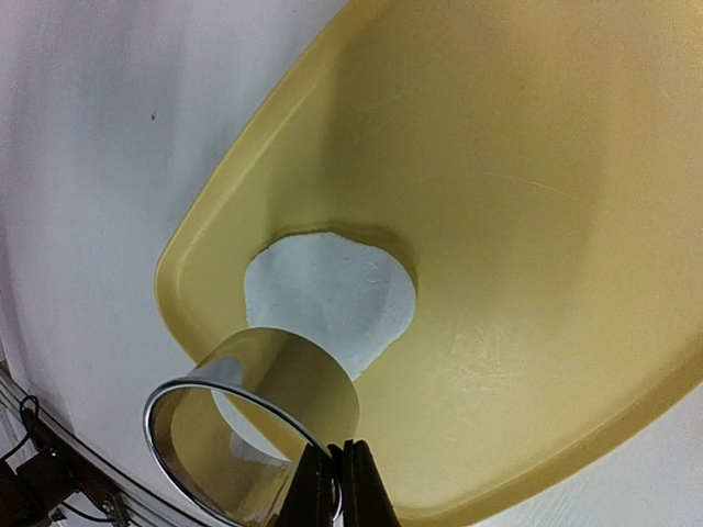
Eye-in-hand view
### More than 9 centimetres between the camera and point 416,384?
Yes

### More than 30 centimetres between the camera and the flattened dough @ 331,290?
No

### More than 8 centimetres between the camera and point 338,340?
Yes

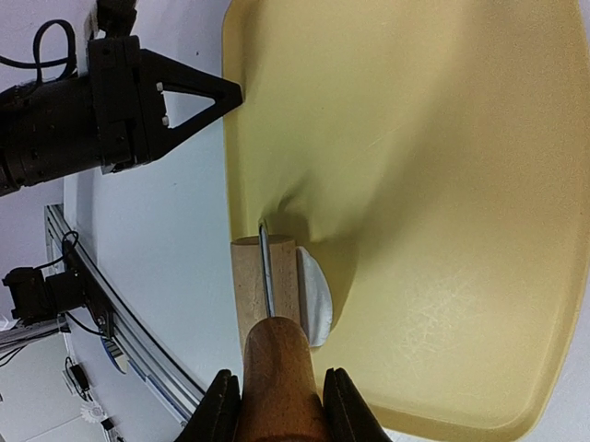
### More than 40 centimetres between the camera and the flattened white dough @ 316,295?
No

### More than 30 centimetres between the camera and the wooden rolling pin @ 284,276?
No

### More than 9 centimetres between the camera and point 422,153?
Yes

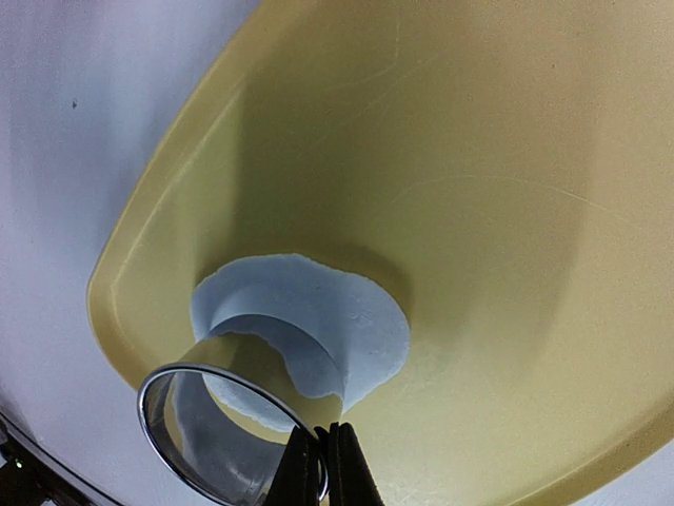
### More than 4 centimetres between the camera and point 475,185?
Yes

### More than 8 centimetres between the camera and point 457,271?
Yes

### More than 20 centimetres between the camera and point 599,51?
No

